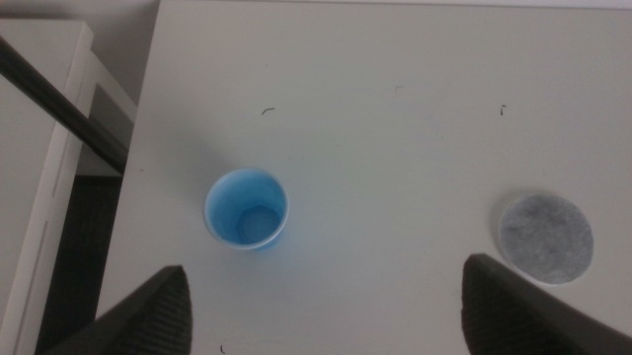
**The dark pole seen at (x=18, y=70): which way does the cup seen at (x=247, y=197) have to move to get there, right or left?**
left

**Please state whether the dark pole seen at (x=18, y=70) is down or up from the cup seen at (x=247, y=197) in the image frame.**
up

